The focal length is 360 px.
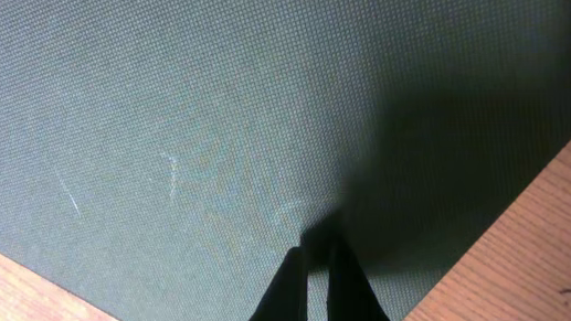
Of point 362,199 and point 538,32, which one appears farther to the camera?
point 362,199

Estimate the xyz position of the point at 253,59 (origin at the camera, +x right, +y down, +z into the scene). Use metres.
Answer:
(-0.007, -0.024, 0.084)

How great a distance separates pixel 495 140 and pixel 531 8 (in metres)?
0.029

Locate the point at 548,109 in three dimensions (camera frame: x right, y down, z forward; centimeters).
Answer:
(5.7, -1.1, 7.4)

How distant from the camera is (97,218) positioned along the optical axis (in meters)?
0.110

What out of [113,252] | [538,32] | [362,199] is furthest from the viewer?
[113,252]

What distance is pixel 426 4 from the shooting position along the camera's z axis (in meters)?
0.072

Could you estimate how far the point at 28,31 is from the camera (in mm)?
92

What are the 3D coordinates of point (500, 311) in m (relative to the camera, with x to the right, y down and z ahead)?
(0.115, 0.081, 0.188)

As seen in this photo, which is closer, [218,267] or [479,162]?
[479,162]

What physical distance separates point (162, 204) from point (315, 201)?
44 millimetres

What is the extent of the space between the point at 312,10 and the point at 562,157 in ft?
0.474

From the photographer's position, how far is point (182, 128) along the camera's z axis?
0.309 feet

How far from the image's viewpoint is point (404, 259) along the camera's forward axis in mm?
98

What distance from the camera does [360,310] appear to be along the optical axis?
0.068m

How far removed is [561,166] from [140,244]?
17.5 cm

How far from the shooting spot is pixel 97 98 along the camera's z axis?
9.5 cm

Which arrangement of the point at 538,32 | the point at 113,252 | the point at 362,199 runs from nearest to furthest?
1. the point at 538,32
2. the point at 362,199
3. the point at 113,252

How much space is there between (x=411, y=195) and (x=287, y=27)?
5.1cm

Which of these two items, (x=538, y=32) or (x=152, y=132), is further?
(x=152, y=132)

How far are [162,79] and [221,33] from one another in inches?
0.77

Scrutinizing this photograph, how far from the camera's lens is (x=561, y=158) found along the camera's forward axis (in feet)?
0.504

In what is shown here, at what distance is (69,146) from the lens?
103 millimetres
